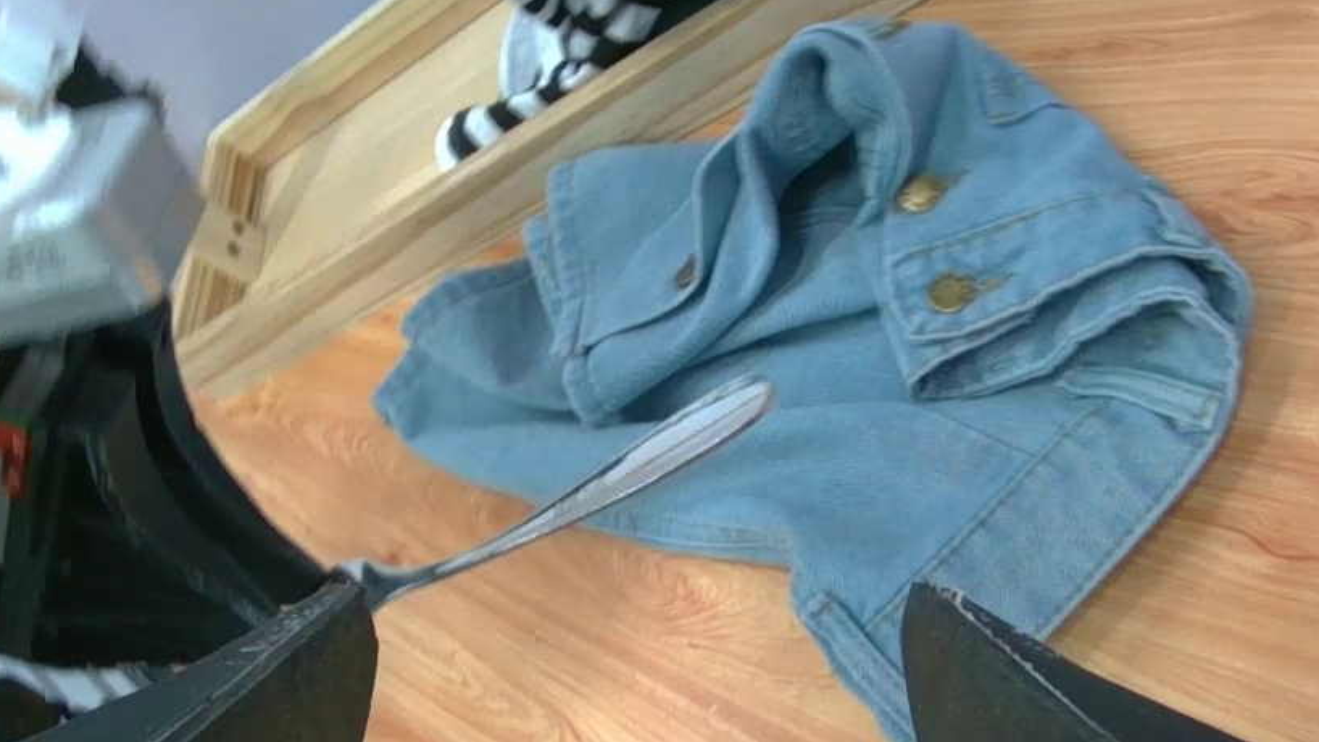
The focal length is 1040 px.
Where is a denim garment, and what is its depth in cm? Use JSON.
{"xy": [913, 254], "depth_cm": 40.2}
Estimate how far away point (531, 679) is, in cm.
48.8
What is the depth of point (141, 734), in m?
0.090
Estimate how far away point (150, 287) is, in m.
0.210
